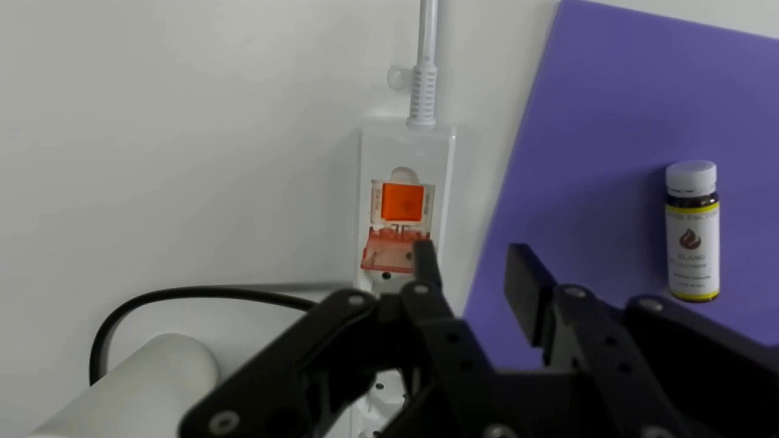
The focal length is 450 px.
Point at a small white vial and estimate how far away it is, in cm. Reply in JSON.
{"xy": [691, 175], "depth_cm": 23.1}
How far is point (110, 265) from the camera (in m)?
0.32
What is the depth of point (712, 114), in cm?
23.7
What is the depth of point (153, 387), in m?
0.28
